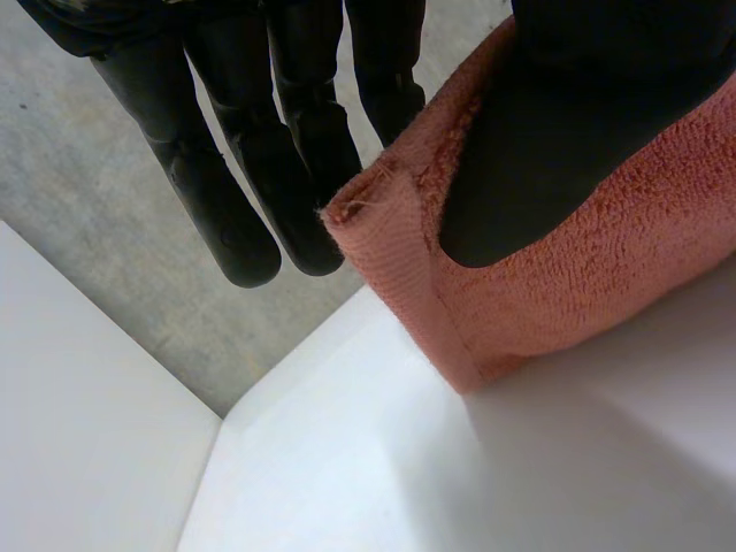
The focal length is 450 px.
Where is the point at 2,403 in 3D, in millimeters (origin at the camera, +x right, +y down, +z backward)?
(-312, 105, -381)

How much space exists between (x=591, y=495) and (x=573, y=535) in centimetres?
1.6

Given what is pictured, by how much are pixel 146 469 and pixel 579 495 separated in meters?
0.434

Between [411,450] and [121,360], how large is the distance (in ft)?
1.478

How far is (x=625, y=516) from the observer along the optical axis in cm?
14.5

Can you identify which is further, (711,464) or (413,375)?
(413,375)

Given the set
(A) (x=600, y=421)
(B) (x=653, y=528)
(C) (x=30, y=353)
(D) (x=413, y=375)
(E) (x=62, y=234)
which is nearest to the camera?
(B) (x=653, y=528)

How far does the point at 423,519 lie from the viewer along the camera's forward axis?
0.208 m

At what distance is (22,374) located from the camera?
420mm

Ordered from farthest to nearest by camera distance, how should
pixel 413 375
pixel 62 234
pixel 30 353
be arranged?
1. pixel 62 234
2. pixel 30 353
3. pixel 413 375

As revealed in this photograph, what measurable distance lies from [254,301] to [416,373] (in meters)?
0.379

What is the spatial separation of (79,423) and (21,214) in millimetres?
326

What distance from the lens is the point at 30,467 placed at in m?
0.357

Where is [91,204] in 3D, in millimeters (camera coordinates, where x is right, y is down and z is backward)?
(-369, -101, -595)

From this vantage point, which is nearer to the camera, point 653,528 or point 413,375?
point 653,528

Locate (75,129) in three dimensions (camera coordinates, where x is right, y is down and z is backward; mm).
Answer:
(-379, -194, -577)

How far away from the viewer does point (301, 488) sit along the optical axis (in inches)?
12.48

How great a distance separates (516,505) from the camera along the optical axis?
17.7cm

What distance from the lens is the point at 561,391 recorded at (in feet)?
0.681

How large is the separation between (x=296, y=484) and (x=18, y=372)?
296 mm

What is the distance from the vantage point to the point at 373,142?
2.078 ft

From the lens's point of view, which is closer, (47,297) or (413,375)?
(413,375)

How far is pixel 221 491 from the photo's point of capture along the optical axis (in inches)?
16.82
